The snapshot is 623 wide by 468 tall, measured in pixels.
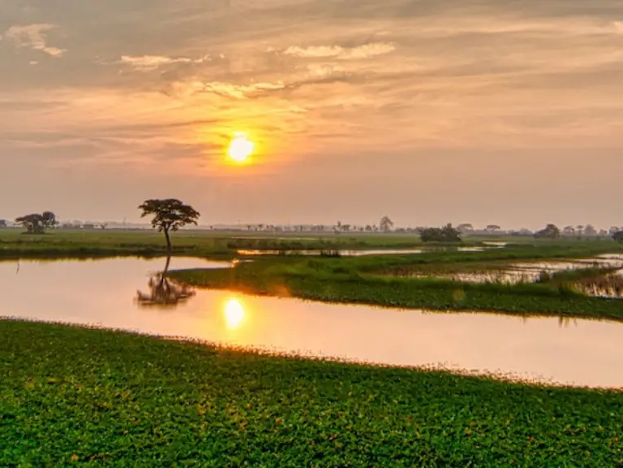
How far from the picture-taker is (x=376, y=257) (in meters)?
65.9

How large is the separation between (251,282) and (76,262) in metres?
30.7

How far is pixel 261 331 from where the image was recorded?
24690 millimetres

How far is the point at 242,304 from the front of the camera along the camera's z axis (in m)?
33.3

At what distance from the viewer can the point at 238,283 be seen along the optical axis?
4279 centimetres

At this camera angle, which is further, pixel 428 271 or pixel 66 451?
pixel 428 271

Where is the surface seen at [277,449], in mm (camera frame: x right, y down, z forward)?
(-654, 4180, 10500)

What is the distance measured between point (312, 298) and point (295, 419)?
2364 centimetres

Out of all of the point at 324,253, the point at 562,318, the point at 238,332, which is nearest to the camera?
the point at 238,332

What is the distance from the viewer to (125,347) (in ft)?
62.6

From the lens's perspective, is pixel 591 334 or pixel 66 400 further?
pixel 591 334

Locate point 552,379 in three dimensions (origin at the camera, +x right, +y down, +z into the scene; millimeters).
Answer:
(7864, 4740, 17691)

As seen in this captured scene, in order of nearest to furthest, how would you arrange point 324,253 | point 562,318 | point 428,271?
point 562,318 → point 428,271 → point 324,253

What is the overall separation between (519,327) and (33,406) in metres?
22.3

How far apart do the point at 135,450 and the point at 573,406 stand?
33.8 ft

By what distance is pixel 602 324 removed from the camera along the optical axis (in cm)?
2757

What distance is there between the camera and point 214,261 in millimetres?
67454

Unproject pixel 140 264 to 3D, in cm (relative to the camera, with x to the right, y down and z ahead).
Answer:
(-1984, 355, 6290)

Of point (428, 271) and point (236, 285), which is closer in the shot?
point (236, 285)

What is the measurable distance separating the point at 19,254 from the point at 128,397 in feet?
221

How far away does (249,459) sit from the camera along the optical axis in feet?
33.3

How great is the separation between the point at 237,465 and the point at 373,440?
2823mm

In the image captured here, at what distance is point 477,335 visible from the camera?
81.2ft
